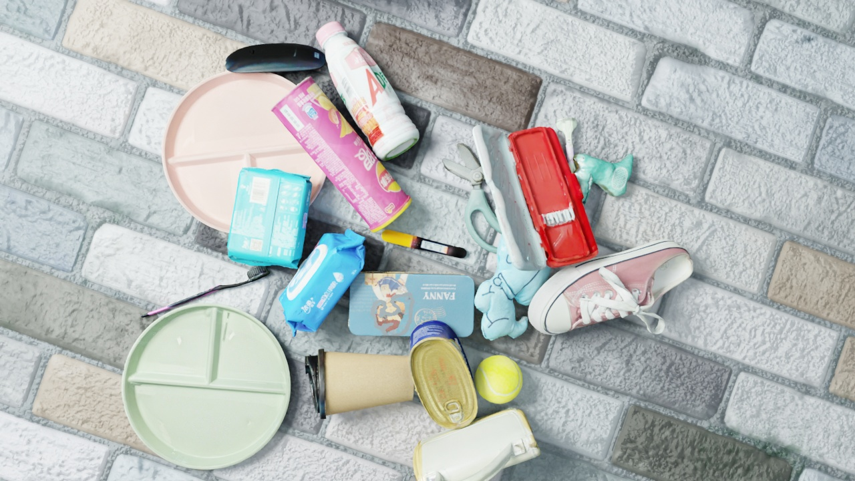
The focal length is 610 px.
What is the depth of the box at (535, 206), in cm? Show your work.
Edge pixels: (516, 131), (558, 267)
Actual size across the line of sight ≈ 19.0 cm
Size in pixels = √((558 - 516)² + (267 - 131)²) = 142 px
Distance = focal length × actual size / size in pixels = 610 × 19.0 / 142 = 81.6 cm
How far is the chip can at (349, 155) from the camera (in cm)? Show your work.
Edge pixels: (290, 92), (395, 219)
Actual size across the line of sight ≈ 22.0 cm
Size in pixels = √((395 - 290)² + (219 - 92)²) = 165 px
Distance = focal length × actual size / size in pixels = 610 × 22.0 / 165 = 81.3 cm
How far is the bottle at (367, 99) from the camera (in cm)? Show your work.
Edge pixels: (324, 24), (404, 152)
Actual size across the line of sight ≈ 20.8 cm
Size in pixels = √((404 - 324)² + (152 - 24)²) = 151 px
Distance = focal length × actual size / size in pixels = 610 × 20.8 / 151 = 84.0 cm
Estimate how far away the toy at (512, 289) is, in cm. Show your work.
Edge pixels: (502, 238), (491, 340)
Actual size across the line of sight ≈ 14.1 cm
Size in pixels = √((502 - 491)² + (340 - 238)²) = 103 px
Distance = focal length × actual size / size in pixels = 610 × 14.1 / 103 = 83.5 cm
